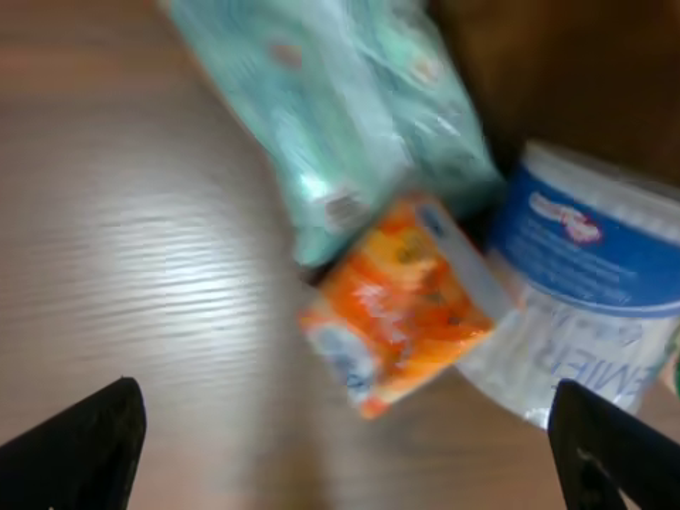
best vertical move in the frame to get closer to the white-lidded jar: up
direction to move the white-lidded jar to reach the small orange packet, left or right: left
